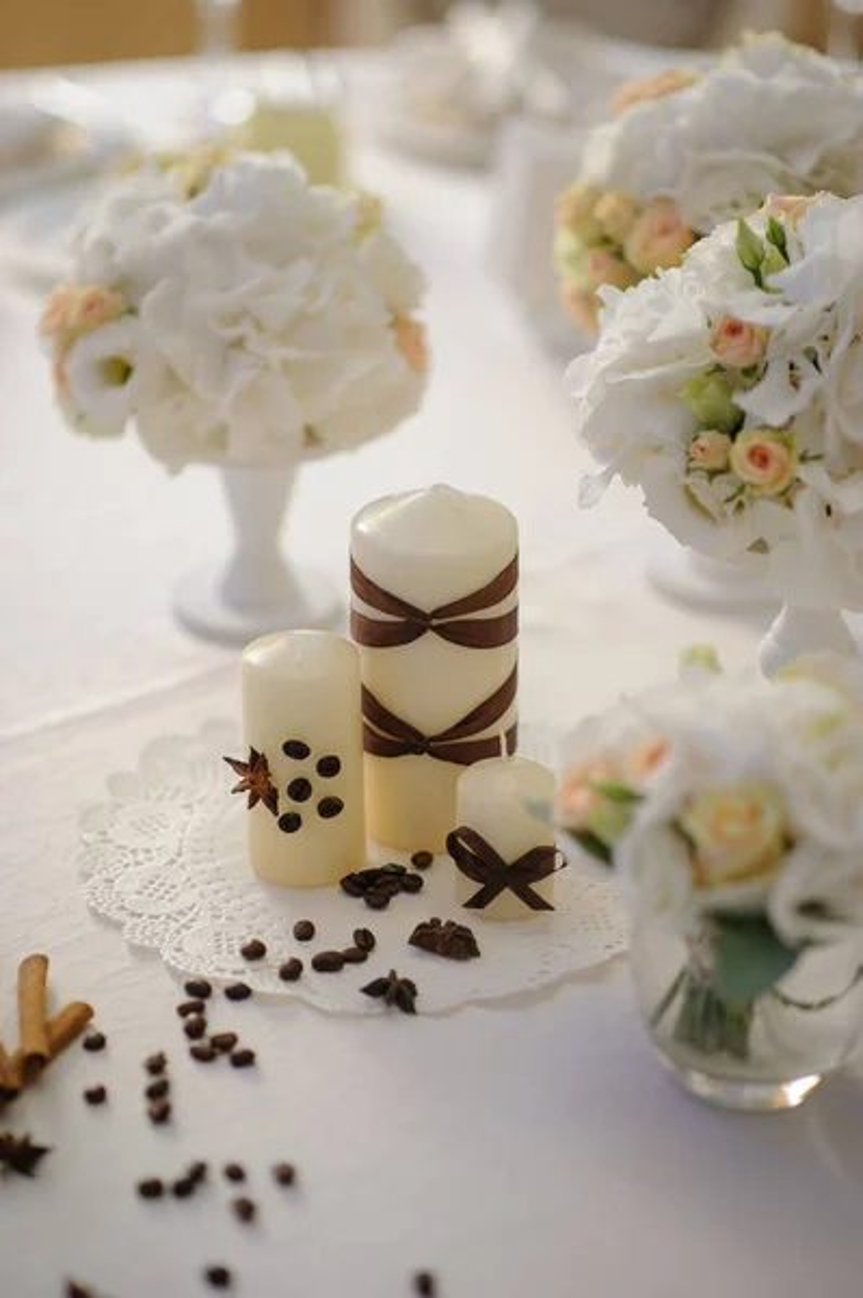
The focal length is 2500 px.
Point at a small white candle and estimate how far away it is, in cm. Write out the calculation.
Position in the image: (433, 665)
Opposite edges: (416, 846), (446, 487)
Span in the image = √((446 − 416)² + (846 − 487)²) = 360 px
Actual span ≈ 15.0 cm
Depth = focal length × actual span ÷ span in the image = 2500 × 15.0 ÷ 360 = 104.2 cm
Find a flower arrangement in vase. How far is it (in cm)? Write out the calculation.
Position in the image: (236, 347)
Opposite edges: (206, 148), (280, 624)
Span in the image = √((280 − 206)² + (624 − 148)²) = 482 px
Actual span ≈ 22.4 cm
Depth = focal length × actual span ÷ span in the image = 2500 × 22.4 ÷ 482 = 116.2 cm
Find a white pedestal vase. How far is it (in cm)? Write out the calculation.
Position in the image: (254, 570)
Opposite edges: (245, 643), (264, 470)
Span in the image = √((264 − 245)² + (643 − 470)²) = 174 px
Actual span ≈ 8.8 cm
Depth = focal length × actual span ÷ span in the image = 2500 × 8.8 ÷ 174 = 126.4 cm
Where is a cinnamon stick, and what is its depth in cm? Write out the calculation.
Position in the image: (33, 1013)
Opposite edges: (33, 957), (33, 1069)
Span in the image = 1069 − 957 = 112 px
Actual span ≈ 4.3 cm
Depth = focal length × actual span ÷ span in the image = 2500 × 4.3 ÷ 112 = 96.0 cm
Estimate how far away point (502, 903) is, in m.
1.018
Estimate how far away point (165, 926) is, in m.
1.018
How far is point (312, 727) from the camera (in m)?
1.009
